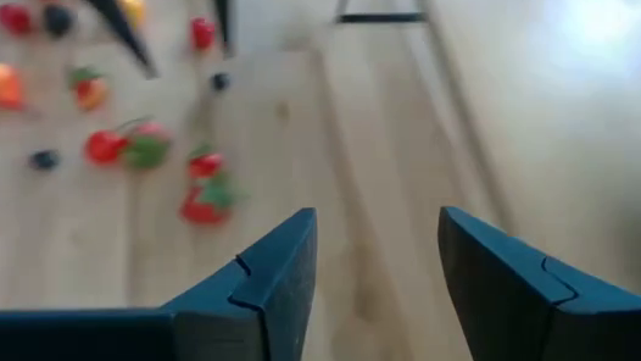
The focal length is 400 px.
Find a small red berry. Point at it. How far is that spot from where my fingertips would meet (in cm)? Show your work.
Where the fingertips would meet: pixel (384, 230), depth ≈ 10.9 cm
Small red berry: pixel (105, 143), depth ≈ 29.4 cm
Ahead = object depth - fingertip depth = 29.4 - 10.9 = 18.5 cm
Right of the fingertips ≈ -19.0 cm
Down from the fingertips ≈ -3.3 cm
Distance = sqrt(ahead^2 + right^2 + down^2) = sqrt(18.5^2 + (-19.0)^2 + (-3.3)^2) = 26.7 cm
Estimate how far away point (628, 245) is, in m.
0.19
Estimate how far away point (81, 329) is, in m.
0.03
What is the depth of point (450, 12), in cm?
23.8
